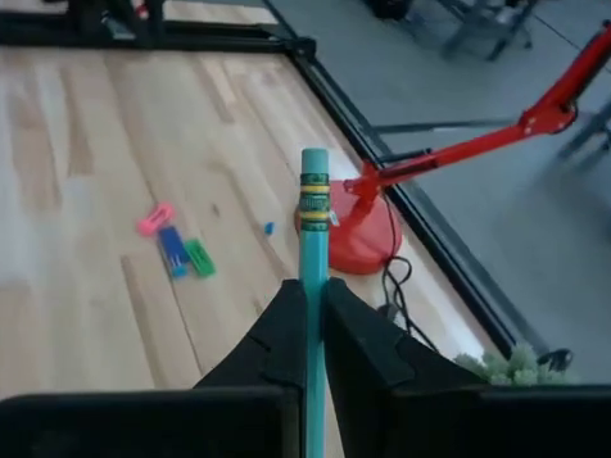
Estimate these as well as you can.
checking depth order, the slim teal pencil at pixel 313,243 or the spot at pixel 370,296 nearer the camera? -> the slim teal pencil at pixel 313,243
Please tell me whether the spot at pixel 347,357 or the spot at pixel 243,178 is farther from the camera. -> the spot at pixel 243,178
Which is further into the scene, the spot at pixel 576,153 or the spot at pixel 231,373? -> the spot at pixel 576,153
